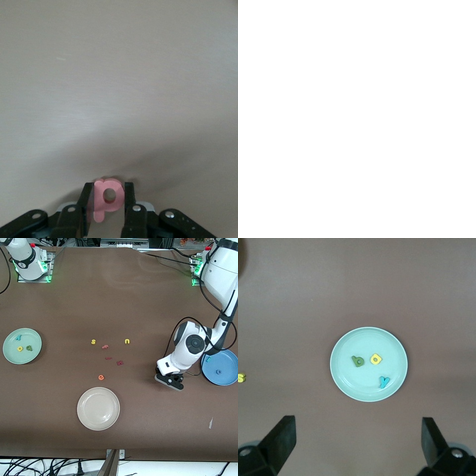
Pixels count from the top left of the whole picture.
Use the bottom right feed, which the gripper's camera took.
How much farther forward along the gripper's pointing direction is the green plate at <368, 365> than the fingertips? 403 millimetres
